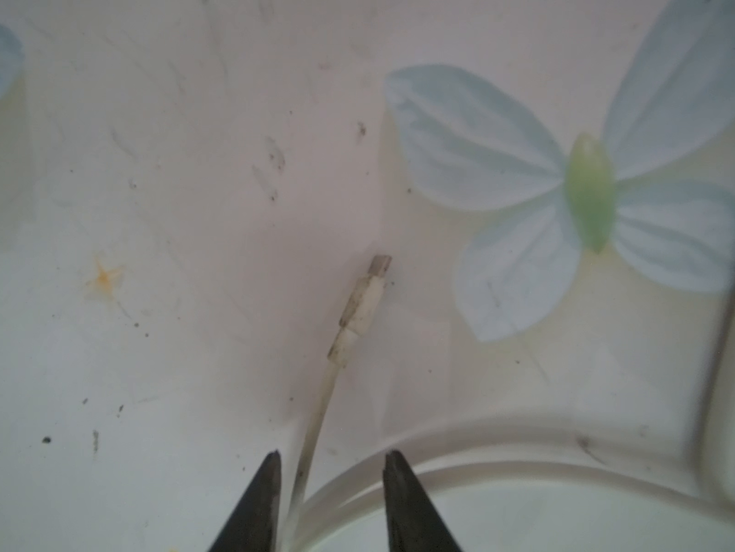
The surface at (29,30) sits 10 cm from the camera.
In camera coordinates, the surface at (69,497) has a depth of 11 cm.
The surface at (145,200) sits 10 cm from the camera.
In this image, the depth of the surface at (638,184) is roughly 11 cm.
